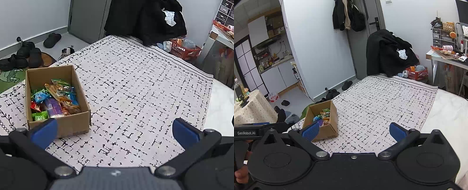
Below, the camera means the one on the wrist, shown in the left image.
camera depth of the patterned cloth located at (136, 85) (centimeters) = 65.9
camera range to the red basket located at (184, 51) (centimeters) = 87.1
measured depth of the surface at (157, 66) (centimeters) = 78.9
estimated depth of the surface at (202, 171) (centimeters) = 5.8
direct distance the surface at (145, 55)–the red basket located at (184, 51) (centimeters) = 22.8
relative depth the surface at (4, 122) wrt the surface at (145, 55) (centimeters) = -42.1
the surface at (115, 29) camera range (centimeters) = 91.5
